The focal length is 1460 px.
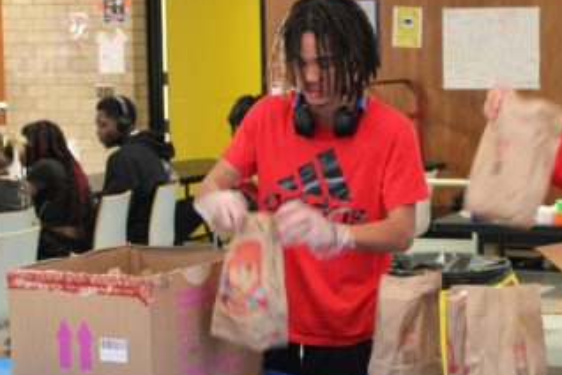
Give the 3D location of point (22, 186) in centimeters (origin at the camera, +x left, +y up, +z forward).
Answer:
(115, 0, 657)

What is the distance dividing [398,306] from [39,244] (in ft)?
14.5

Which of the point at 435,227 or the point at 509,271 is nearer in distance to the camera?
the point at 509,271

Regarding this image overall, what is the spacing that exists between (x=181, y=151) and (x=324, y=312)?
7.92 metres

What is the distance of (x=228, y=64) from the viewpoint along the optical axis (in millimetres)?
11264

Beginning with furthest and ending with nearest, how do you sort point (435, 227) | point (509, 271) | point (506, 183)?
point (435, 227) → point (509, 271) → point (506, 183)

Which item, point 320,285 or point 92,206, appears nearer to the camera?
point 320,285

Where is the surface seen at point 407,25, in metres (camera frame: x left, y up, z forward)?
(-0.84, 1.08, 9.68)

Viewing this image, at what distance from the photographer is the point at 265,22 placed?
33.5ft

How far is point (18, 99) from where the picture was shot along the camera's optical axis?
36.2ft

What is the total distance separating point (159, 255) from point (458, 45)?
628cm

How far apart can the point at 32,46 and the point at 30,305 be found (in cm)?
796

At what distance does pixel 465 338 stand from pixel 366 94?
28.3 inches

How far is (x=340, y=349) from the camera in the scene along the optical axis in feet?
10.7

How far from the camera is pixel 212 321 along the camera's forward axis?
3.12 m

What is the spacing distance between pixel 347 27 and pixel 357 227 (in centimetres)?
48

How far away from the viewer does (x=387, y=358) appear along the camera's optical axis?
2995 mm

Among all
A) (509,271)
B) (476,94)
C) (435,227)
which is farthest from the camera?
(476,94)

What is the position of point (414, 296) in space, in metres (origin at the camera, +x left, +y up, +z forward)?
(-0.27, -0.22, 2.96)

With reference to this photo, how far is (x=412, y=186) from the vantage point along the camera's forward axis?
3.16 meters

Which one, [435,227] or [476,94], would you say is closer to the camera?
[435,227]

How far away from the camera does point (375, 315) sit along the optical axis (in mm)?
3085

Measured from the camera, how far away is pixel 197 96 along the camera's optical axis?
36.3 ft
